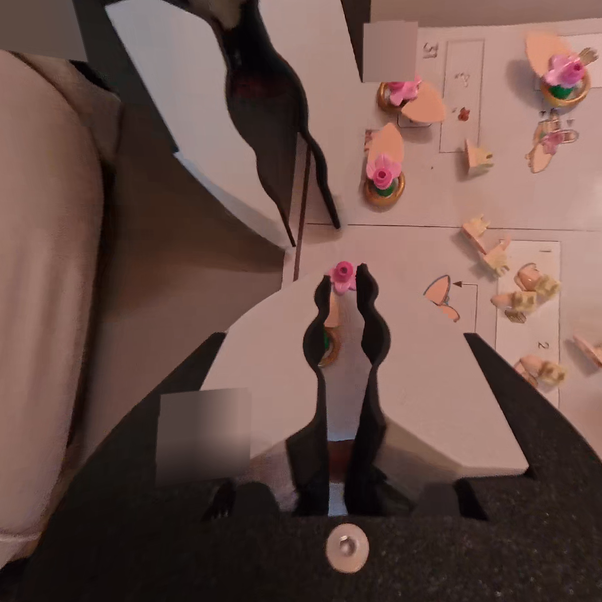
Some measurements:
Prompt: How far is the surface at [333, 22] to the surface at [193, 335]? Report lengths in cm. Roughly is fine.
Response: 14 centimeters

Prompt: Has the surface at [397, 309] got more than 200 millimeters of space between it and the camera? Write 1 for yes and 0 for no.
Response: 0

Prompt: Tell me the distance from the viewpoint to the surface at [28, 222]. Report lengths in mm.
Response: 164 millimeters

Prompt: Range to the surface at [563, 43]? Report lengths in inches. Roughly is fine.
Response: 5 inches

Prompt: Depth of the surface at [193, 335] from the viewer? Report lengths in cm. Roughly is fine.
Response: 19 centimeters

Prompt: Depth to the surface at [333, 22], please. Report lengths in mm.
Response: 117 millimeters

